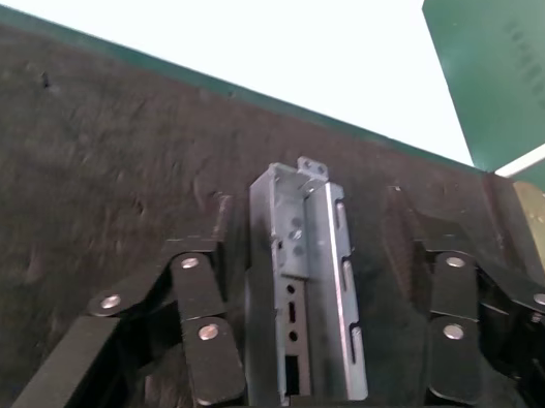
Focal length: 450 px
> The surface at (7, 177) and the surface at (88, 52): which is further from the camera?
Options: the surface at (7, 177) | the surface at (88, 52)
the surface at (88, 52)
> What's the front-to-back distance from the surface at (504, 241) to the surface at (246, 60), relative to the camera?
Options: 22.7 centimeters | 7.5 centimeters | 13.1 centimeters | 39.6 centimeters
13.1 centimeters
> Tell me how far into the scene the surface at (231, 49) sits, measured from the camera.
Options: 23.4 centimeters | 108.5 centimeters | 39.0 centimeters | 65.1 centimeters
39.0 centimeters
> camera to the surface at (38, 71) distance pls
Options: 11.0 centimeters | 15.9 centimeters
15.9 centimeters
